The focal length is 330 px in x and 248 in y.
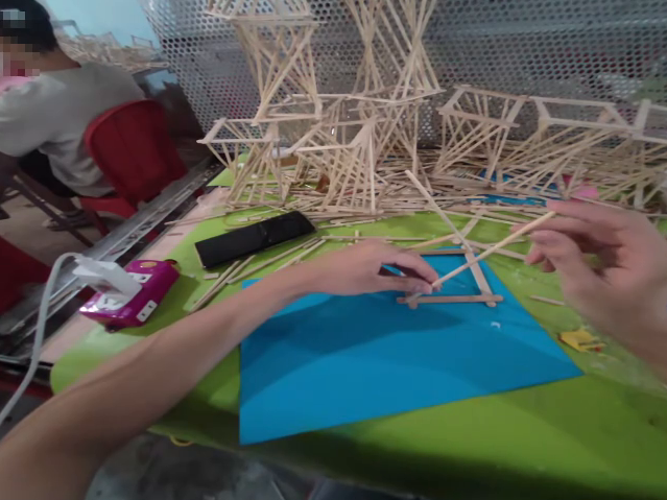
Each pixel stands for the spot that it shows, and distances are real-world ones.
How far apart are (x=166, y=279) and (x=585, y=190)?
0.632m

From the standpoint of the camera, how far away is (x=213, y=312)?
301 millimetres

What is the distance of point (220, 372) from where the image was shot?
0.325 metres

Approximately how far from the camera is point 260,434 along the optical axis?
0.921 ft

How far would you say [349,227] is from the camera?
0.478m

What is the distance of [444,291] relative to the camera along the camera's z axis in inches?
14.72

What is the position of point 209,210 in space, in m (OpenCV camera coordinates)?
(-0.203, -0.087, 0.542)

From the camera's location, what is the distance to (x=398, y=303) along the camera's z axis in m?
0.368

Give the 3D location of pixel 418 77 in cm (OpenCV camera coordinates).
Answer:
(11.9, -32.1, 43.5)

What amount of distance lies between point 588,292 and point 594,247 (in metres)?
0.057

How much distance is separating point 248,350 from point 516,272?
0.321m

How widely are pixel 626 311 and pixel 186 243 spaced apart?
1.602 ft

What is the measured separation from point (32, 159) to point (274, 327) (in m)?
1.747

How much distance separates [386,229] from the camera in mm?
472

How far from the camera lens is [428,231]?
1.519ft

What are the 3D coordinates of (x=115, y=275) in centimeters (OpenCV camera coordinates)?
(-22.1, 3.4, 34.2)

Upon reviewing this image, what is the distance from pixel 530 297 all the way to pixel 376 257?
0.190 meters

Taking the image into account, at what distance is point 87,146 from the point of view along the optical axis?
41.82 inches
